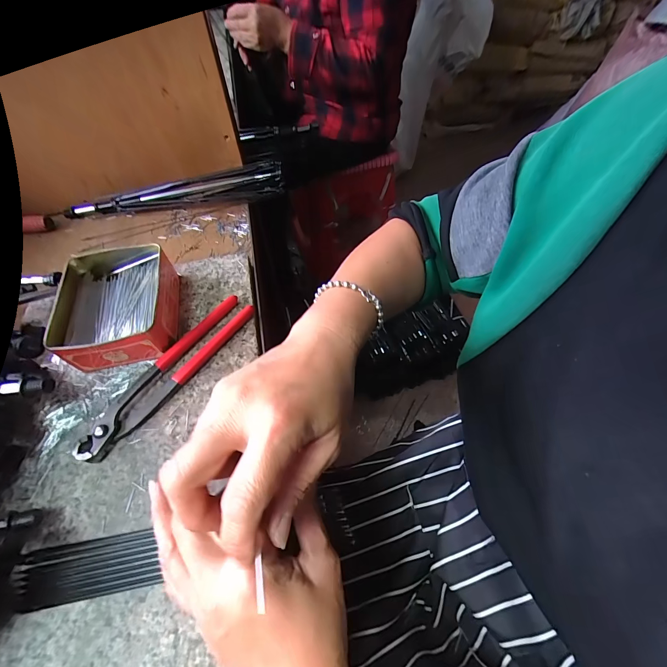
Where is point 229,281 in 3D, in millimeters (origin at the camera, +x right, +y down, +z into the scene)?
(-122, -62, 380)

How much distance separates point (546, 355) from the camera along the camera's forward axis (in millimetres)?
225

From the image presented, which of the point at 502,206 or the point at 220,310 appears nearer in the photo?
the point at 502,206

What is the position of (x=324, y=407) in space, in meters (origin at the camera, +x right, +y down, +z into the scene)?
(-0.005, 0.039, 0.169)

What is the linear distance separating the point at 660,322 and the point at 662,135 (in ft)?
0.312

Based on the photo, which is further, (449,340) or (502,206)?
(449,340)

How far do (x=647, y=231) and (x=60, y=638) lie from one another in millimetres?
444

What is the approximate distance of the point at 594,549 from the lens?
18.6 centimetres

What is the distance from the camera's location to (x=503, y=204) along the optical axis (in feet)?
0.787

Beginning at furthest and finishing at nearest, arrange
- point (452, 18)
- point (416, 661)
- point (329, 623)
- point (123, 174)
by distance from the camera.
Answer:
1. point (452, 18)
2. point (123, 174)
3. point (416, 661)
4. point (329, 623)

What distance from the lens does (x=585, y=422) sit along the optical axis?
0.196m

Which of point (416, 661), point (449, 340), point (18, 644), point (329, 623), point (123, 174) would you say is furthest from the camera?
point (449, 340)

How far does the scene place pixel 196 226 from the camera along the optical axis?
0.468 metres

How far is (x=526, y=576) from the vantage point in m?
0.262

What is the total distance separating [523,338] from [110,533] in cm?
35.3

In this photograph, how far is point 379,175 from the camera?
1.064 m

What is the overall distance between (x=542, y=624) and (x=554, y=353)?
0.226 metres

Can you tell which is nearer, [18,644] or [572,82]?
[18,644]

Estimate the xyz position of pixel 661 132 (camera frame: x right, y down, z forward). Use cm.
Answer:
(16.8, -10.3, 16.4)

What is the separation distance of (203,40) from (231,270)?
0.256 meters

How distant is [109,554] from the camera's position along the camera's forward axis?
0.242 metres

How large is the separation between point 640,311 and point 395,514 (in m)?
0.310

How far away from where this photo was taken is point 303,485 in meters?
0.169
